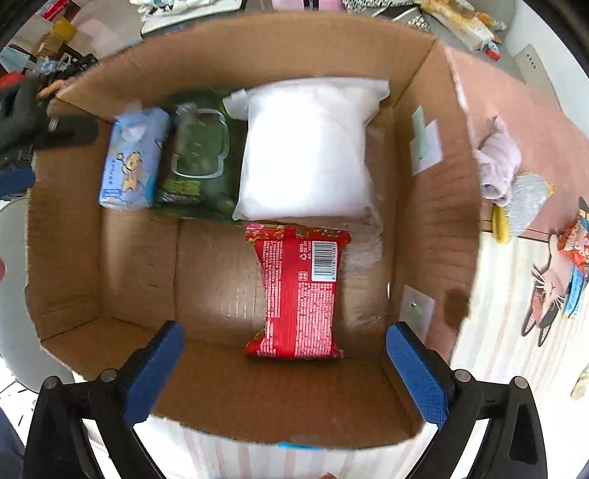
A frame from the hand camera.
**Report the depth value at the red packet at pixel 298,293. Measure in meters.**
Its depth is about 0.167 m.

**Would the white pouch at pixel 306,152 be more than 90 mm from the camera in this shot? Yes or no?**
yes

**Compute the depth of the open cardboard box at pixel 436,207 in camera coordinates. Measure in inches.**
Approximately 5.5 in.

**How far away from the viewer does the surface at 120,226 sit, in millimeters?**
It's about 214 mm away.

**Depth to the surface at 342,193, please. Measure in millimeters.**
Roughly 146 mm from the viewpoint.

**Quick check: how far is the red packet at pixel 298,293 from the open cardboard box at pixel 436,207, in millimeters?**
roughly 113 mm

